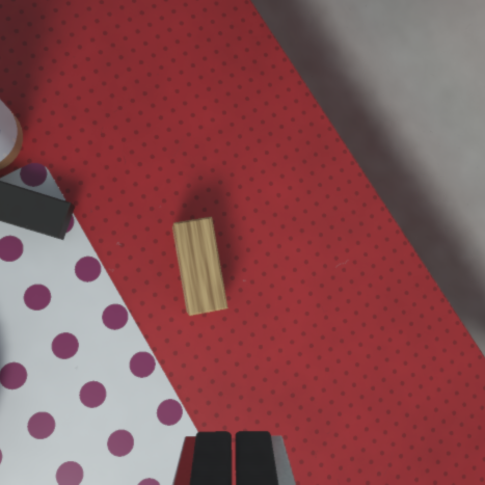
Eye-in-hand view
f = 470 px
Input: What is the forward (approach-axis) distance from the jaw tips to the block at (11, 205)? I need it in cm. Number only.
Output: 21.9
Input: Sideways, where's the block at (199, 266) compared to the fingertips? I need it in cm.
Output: left by 2.2
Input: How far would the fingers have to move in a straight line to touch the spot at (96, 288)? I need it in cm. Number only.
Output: 25.6
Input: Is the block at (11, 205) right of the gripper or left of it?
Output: left
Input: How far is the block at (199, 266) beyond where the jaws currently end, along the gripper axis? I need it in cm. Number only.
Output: 21.4
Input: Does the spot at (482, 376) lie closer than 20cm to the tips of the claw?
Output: nope
